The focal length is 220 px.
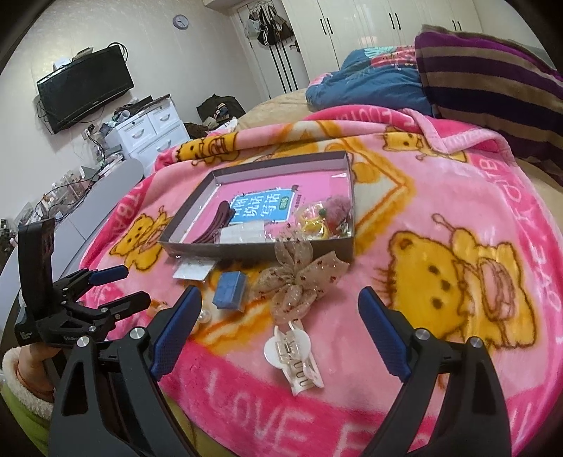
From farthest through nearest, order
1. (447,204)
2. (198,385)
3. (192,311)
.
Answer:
(447,204) > (198,385) > (192,311)

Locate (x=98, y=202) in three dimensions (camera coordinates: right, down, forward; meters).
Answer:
(-1.047, -0.172, 0.907)

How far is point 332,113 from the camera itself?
50.6 cm

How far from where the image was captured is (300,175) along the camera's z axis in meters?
0.416

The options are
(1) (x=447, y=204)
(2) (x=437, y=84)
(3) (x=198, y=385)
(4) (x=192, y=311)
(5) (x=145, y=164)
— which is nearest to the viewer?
(4) (x=192, y=311)

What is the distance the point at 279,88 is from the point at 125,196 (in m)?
3.208

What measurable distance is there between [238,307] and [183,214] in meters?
0.247

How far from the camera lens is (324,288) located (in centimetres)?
19.9

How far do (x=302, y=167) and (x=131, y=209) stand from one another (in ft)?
1.530

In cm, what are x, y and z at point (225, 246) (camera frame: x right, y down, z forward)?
(-7.2, 1.9, 27.4)

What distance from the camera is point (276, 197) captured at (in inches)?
14.68

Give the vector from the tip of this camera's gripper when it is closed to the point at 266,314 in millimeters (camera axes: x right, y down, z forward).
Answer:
(-16, 54, 96)

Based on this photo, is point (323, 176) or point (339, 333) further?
point (323, 176)

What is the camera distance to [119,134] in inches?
39.46

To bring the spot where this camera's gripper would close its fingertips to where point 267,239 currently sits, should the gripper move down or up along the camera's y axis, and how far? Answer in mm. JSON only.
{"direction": "up", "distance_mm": 27}

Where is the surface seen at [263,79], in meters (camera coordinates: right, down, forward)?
(-0.275, -2.403, 2.787)

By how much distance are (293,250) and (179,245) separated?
182 mm

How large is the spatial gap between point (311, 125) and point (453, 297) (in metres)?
0.474

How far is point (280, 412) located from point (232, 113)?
7.850ft

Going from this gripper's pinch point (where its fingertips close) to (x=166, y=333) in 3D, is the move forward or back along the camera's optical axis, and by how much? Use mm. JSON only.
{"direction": "back", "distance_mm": 56}

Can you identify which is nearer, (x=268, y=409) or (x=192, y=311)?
(x=192, y=311)

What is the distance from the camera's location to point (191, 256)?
12.25 inches

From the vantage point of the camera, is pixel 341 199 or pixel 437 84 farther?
pixel 437 84

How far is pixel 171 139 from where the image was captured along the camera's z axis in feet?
4.549

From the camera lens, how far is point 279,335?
0.175 metres

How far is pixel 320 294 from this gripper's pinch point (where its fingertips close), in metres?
0.085

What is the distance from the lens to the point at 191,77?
1762mm
